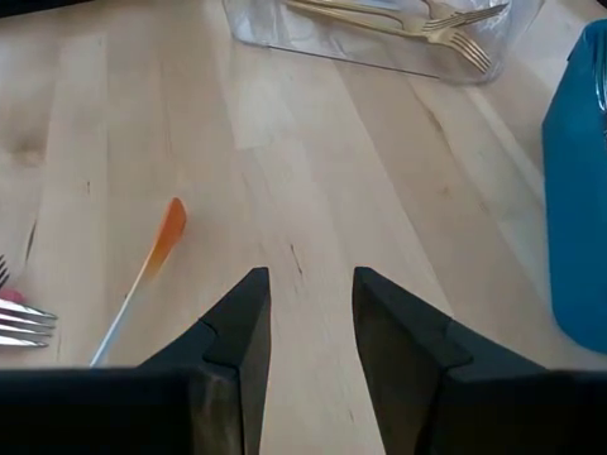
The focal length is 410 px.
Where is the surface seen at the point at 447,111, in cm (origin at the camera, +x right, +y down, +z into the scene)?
(10.3, -8.4, 30.6)

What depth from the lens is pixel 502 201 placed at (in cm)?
26.3

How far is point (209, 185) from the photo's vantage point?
273 millimetres

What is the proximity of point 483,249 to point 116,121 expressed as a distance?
10.78 inches

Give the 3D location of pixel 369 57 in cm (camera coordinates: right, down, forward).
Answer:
(5.3, -13.9, 33.9)

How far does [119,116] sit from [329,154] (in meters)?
0.168

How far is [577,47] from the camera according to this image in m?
0.257

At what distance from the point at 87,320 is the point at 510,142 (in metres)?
0.292

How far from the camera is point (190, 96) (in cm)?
32.1

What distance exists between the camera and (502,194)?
266 millimetres

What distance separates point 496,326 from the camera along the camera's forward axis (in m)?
0.221

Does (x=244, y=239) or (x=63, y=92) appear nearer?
(x=244, y=239)

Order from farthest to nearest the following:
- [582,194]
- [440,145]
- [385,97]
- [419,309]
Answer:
[385,97] > [440,145] > [582,194] > [419,309]

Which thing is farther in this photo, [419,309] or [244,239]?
[244,239]

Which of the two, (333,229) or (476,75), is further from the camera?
(476,75)

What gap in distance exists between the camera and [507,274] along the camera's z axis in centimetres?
23.7

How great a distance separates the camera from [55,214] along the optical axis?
26.2 centimetres

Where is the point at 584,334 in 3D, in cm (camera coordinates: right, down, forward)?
(13.3, 5.1, 20.5)

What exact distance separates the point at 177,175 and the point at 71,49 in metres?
0.198

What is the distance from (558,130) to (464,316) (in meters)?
0.131

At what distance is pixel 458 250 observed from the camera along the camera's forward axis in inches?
9.65

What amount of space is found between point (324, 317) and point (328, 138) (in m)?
0.132

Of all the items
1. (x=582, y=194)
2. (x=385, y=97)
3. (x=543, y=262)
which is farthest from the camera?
(x=385, y=97)
